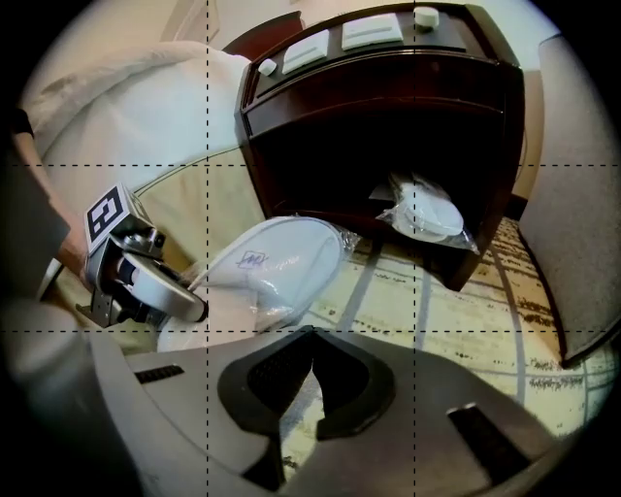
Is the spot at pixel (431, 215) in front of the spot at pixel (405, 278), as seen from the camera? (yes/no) Yes
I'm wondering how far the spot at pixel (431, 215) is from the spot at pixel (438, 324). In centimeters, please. 18 centimetres
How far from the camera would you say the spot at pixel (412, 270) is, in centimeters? 28 centimetres
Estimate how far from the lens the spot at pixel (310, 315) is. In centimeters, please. 25 centimetres
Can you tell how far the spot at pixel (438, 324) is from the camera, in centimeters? 18 centimetres
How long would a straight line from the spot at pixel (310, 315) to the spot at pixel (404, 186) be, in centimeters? 29 centimetres
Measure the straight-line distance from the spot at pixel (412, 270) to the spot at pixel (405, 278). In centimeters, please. 3 centimetres
